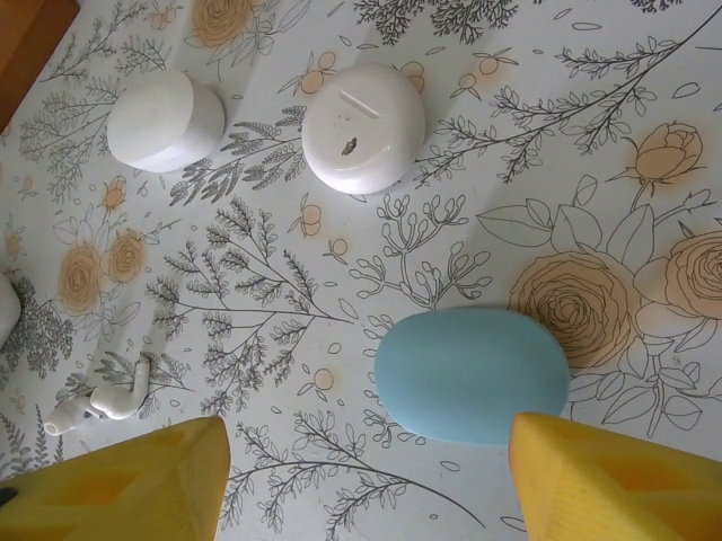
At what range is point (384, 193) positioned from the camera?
176 mm

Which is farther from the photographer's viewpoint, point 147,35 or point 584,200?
point 147,35

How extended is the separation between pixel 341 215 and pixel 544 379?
10.1 centimetres

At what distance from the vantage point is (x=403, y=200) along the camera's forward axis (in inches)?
6.79

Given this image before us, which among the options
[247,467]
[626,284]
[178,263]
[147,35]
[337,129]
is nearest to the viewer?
[626,284]

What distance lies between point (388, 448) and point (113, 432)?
0.160 m

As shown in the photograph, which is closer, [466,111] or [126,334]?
[466,111]

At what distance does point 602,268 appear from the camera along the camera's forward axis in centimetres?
14.1

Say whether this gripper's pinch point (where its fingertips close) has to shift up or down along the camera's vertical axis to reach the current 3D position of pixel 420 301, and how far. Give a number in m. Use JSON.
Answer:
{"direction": "up", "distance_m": 0.024}

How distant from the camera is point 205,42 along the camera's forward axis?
227 millimetres

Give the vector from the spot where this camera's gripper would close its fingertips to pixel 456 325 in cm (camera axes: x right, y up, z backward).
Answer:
(2.7, 1.9, -4.2)

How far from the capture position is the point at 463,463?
15.4 cm

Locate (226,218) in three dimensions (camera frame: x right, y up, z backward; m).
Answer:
(-0.066, 0.025, -0.211)

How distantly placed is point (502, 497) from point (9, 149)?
0.368m

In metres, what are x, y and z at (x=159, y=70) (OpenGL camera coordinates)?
(-0.113, 0.111, -0.241)

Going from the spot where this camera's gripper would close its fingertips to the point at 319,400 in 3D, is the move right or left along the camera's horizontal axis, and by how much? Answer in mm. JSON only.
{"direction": "left", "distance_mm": 19}

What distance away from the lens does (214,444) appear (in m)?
0.087

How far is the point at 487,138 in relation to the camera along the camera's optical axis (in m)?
0.160

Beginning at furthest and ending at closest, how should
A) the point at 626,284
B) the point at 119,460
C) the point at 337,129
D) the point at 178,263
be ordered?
1. the point at 178,263
2. the point at 337,129
3. the point at 626,284
4. the point at 119,460

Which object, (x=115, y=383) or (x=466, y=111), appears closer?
(x=466, y=111)

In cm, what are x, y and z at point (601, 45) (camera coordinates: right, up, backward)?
(8.0, 7.5, -14.6)

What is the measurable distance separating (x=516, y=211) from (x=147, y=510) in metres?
0.136

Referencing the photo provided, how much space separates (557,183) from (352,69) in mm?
85

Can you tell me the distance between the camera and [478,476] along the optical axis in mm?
152

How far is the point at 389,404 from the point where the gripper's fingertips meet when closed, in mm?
52

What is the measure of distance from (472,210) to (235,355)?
0.123 meters

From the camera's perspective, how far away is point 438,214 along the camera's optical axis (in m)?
0.166
